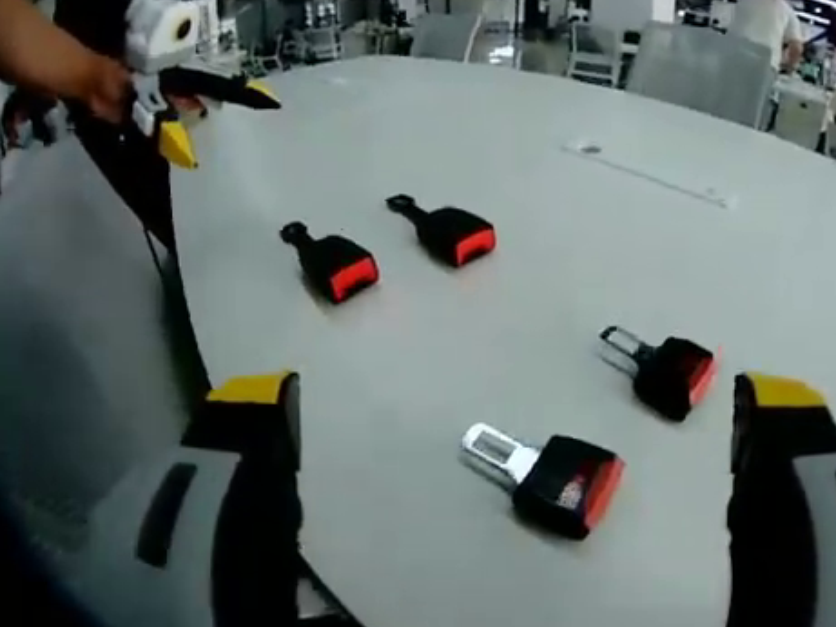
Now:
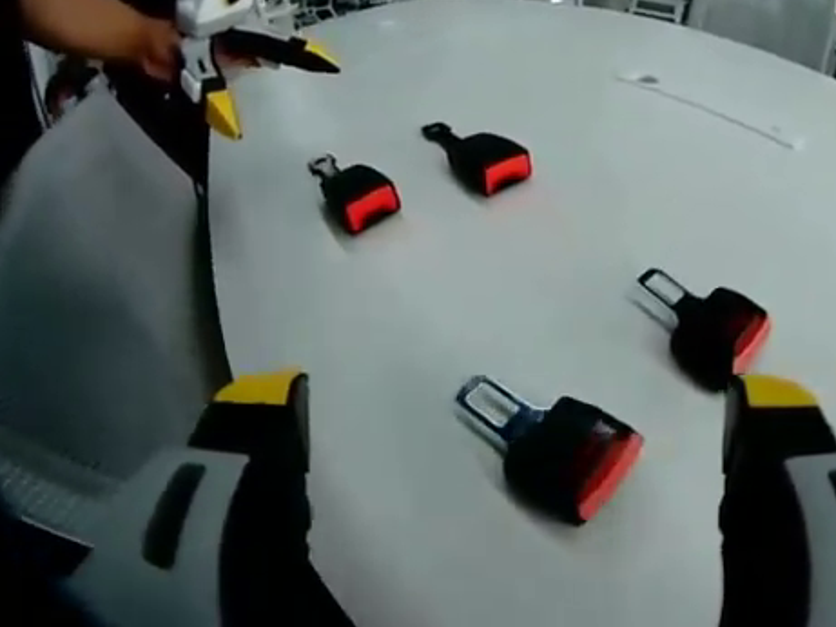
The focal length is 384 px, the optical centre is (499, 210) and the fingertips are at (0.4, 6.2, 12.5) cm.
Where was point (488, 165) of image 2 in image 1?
[458, 239]
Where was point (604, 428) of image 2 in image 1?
[593, 457]
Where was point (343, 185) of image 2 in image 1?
[321, 255]
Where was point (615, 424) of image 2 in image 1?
[602, 453]
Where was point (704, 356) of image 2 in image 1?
[663, 394]
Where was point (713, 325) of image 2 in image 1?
[668, 368]
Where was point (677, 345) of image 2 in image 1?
[639, 387]
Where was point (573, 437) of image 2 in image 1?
[568, 467]
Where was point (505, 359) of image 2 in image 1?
[493, 410]
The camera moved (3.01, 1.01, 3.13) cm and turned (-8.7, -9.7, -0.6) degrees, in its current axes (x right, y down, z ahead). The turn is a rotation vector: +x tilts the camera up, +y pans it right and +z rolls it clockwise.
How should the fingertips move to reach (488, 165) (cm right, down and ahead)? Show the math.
Match in image 1: (458, 239)
Lens distortion: small
Without the rotation = (458, 239) rotated by (8.7, 9.7, 0.6) degrees = (523, 180)
Disparity in x = 523 - 488 = 35 px
Pixels from centre = 523 - 499 = 24 px
Depth = (focal length * move right - pixels from centre * move ahead) / disparity = (384 * 3.01 - 24 * 3.13) / 35 = (1155.84 - 75.12) / 35 = 1080.72 / 35 = 30.9 cm
Right of the camera = (x - centre x) * depth / focal length = (488 - 499) * 30.9 / 384 = -0.9 cm
Down from the camera = (y - centre y) * depth / focal length = (165 - 210) * 30.9 / 384 = -3.6 cm
Offset = (right, down, depth) - fingertips = (-0.9, -3.6, 30.9) - (0.4, 6.2, 12.5) = (-1.3, -9.8, 18.4) cm
Between the fingers? no
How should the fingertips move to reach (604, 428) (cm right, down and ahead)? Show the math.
Match in image 1: (593, 457)
Lens distortion: too large to triangulate
Depth: about 13.1 cm
Right of the camera: about 4.2 cm
Down from the camera: about 8.7 cm
Offset = (right, down, depth) - fingertips = (4.2, 8.7, 13.1) - (0.4, 6.2, 12.5) = (3.8, 2.5, 0.6) cm
Between the fingers? no
